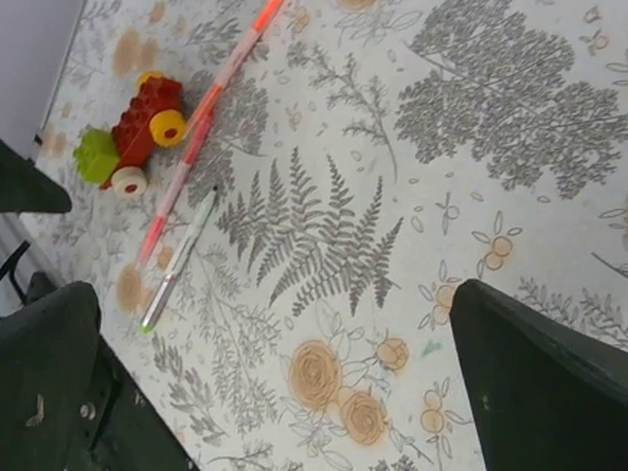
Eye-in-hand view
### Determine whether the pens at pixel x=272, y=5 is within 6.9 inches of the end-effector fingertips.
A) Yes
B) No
B) No

